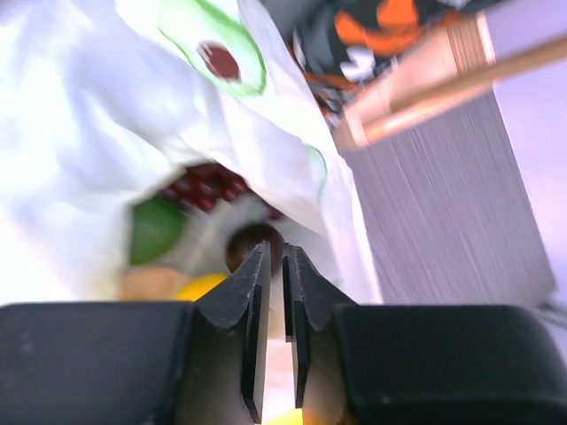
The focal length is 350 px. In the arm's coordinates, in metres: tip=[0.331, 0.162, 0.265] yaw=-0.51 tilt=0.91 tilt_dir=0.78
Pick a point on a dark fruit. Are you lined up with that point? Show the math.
Dark fruit: at (251, 235)
Spot straight below the gripper: (206, 225)
Error right in the picture ≈ 0.043 m
Error up in the picture ≈ -0.009 m
Picture right, in the arm's axes = (cos(yaw), sin(yaw)) = (cos(-0.51), sin(-0.51)) = (0.873, -0.488)
Picture up, in the arm's axes = (-sin(yaw), cos(yaw)) = (0.488, 0.873)
Move = error right * picture right + error up * picture up = 0.043 * (0.873, -0.488) + (-0.009) * (0.488, 0.873) = (0.033, -0.029) m
Goal = tip + move = (0.331, 0.162) + (0.033, -0.029) = (0.364, 0.133) m
Distance to move = sqrt(0.033^2 + (-0.029)^2) = 0.044 m
Lined up (within 0.02 m)? 0.044 >= 0.02, so no
